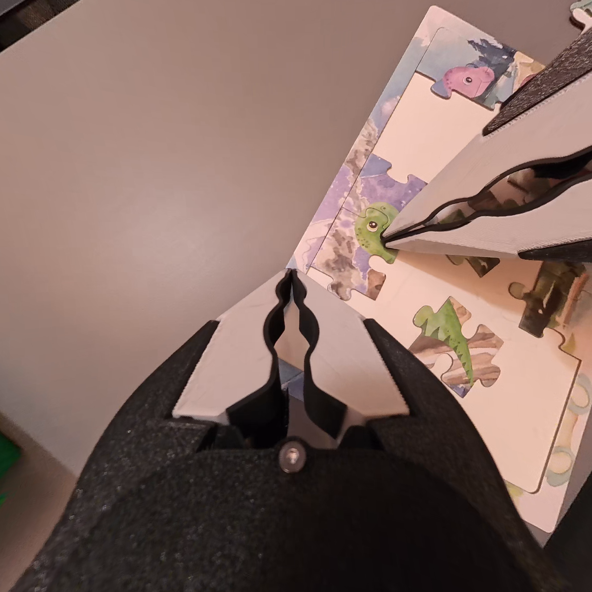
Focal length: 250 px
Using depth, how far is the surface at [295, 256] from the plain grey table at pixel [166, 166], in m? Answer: 0.101 m
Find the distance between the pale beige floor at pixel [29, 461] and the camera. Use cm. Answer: 13.4 cm
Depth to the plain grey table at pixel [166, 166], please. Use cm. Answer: 16.0 cm
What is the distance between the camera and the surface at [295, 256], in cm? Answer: 16.0 cm
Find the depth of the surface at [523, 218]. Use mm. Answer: 112 mm
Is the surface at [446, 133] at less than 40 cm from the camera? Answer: yes
